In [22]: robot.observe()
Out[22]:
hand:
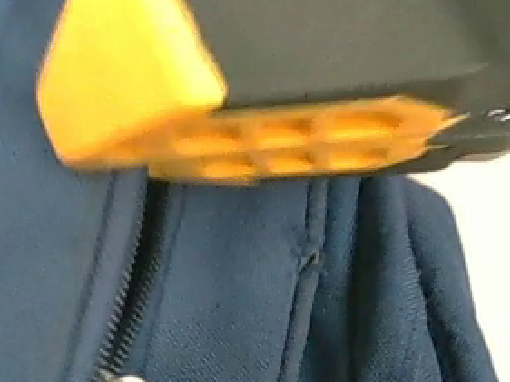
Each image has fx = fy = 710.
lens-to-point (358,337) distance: 16.7 cm
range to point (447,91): 9.5 cm
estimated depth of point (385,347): 16.2 cm
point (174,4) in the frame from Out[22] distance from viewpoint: 9.5 cm
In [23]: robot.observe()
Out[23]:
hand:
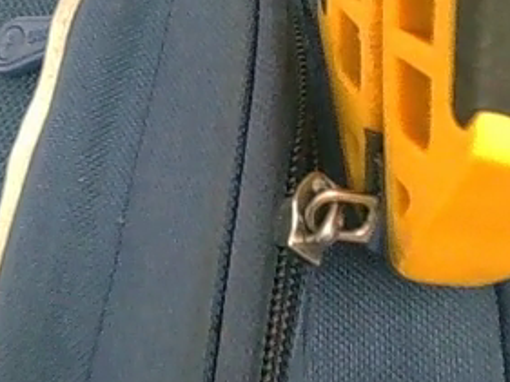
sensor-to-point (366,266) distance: 12.2 cm
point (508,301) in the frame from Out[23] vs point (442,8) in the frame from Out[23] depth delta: 5.2 cm
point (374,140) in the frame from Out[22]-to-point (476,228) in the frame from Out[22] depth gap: 17.7 cm
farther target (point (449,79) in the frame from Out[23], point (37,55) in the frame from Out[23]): point (37,55) in the frame from Out[23]
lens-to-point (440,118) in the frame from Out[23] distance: 7.7 cm
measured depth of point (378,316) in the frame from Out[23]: 11.9 cm
